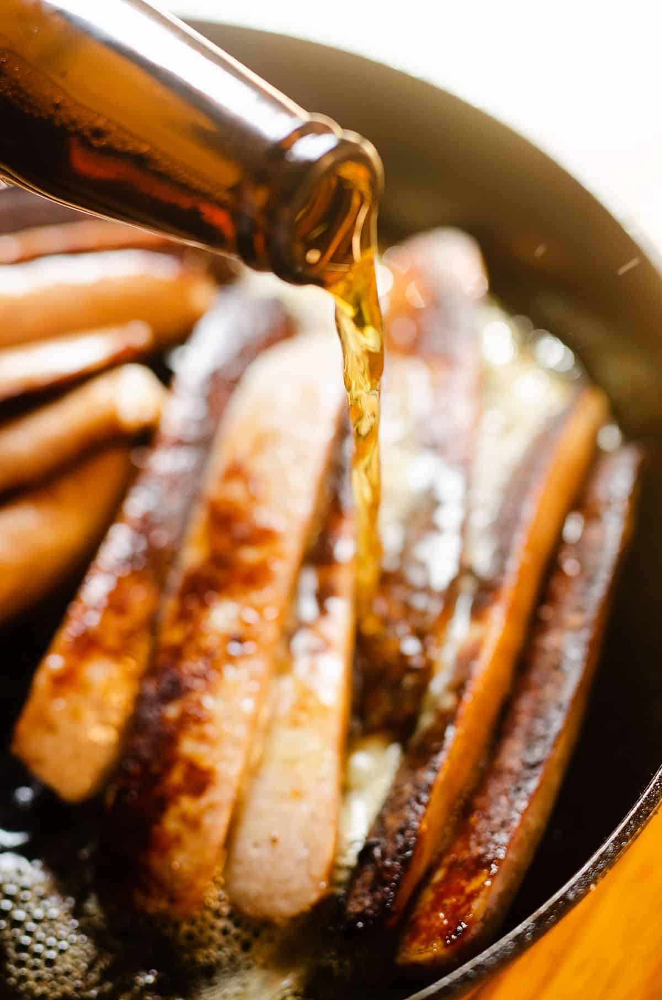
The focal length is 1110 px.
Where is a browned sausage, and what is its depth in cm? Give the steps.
Position in the image: (221, 628)
Edges: (141, 908), (305, 340)
Size in the image = √((305 − 141)² + (908 − 340)²) = 591 px
Actual size ≈ 12.7 cm
Depth = focal length × actual size / size in the image = 1110 × 12.7 / 591 = 23.9 cm
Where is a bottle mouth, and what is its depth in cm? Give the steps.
Position in the image: (325, 204)
Edges: (307, 282), (339, 128)
Size in the image = √((339 − 307)² + (282 − 128)²) = 157 px
Actual size ≈ 2.5 cm
Depth = focal length × actual size / size in the image = 1110 × 2.5 / 157 = 17.7 cm
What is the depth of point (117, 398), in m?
0.27
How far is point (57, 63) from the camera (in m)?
0.17
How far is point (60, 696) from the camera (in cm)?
23.9
